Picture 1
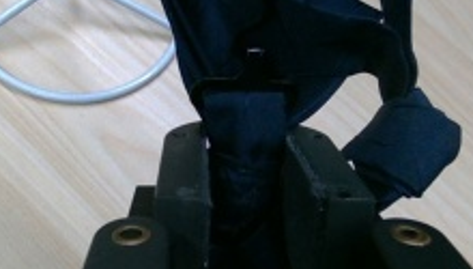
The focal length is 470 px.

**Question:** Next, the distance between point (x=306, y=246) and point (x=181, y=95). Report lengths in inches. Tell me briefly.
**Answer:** Straight line: 8.2 inches.

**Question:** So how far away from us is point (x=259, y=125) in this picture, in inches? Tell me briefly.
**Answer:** Approximately 3.9 inches.

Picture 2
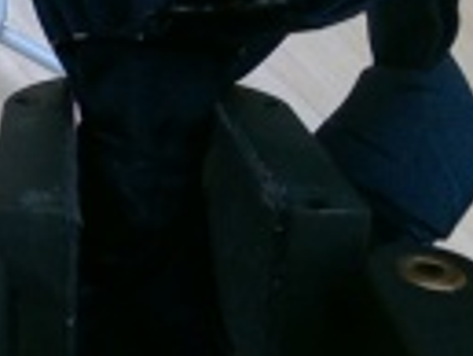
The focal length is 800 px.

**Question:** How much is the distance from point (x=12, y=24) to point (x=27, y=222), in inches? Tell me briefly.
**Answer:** 7.7 inches

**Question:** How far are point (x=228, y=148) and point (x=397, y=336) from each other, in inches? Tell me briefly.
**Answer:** Straight line: 1.2 inches.

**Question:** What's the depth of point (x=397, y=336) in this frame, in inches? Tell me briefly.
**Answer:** 2.7 inches, roughly.

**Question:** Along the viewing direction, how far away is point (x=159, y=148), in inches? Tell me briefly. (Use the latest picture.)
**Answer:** That's 3.9 inches.

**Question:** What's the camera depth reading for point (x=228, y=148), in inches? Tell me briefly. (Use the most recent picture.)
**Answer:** The depth is 3.6 inches.

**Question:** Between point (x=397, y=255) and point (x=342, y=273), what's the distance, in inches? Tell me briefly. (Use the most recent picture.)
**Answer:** Looks like 0.2 inches.

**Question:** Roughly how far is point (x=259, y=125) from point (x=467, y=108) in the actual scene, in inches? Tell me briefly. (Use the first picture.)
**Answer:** I get 11.5 inches.

